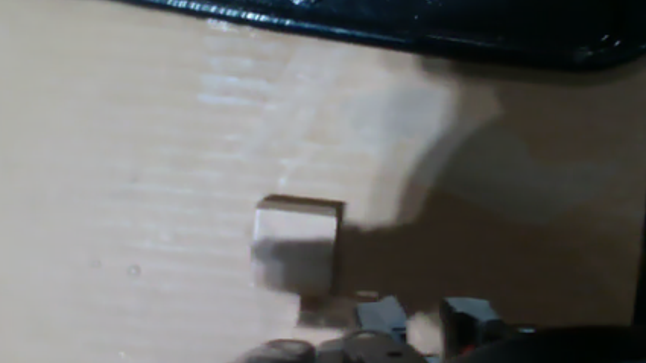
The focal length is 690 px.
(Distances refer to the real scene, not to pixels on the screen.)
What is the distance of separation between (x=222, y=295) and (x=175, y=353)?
0.031 m

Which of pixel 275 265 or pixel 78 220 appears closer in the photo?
pixel 275 265

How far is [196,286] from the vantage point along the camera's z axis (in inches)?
11.11

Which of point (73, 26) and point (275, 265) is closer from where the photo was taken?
point (275, 265)

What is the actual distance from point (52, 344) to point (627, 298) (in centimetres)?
23.5

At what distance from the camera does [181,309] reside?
283 mm

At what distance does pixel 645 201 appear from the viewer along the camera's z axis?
0.928ft

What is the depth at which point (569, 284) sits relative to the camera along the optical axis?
28.5 centimetres

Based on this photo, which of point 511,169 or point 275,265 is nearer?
point 275,265

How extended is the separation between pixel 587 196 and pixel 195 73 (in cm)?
16.6

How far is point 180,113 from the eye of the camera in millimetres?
277

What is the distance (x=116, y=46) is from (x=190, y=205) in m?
0.071

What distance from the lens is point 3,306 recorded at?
0.281 m

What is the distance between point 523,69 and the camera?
0.909 ft

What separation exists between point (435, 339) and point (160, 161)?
13.4cm

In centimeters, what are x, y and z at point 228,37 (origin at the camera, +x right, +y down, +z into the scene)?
(-3.8, -5.8, 27.5)

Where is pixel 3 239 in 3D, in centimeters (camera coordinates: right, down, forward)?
(-13.1, 2.4, 28.0)

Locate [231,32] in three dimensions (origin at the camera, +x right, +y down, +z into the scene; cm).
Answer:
(-3.7, -6.0, 27.4)

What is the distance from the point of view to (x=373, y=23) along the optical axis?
0.266m

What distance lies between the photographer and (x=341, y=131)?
278mm
